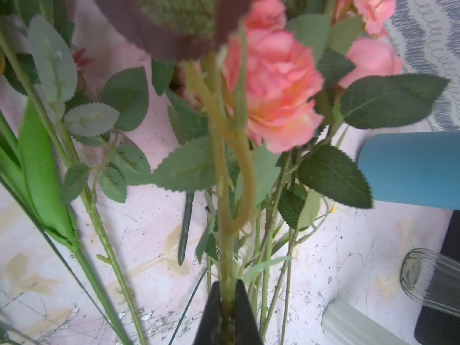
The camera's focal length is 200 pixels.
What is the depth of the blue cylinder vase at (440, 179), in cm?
22.9
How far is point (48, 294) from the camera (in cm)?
15.8
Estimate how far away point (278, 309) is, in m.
0.272
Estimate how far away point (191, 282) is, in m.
0.212
